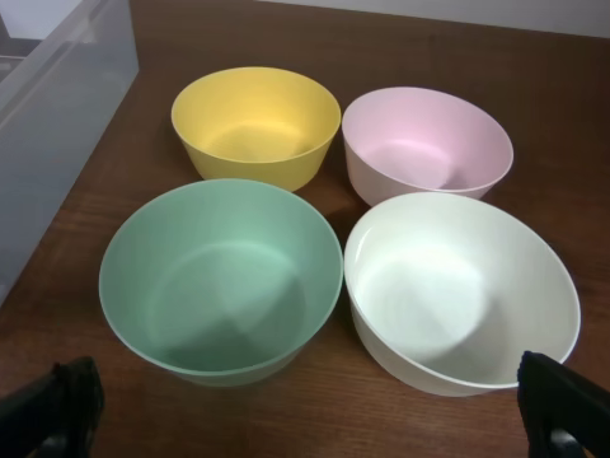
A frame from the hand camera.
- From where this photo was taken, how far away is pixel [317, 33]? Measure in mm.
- 495 mm
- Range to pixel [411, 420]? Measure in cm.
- 21.0 cm
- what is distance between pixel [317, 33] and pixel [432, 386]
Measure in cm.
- 43.5 cm
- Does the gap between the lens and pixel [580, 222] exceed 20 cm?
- Yes
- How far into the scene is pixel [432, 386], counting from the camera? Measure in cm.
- 19.2 cm
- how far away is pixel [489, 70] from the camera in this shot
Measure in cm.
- 46.3 cm
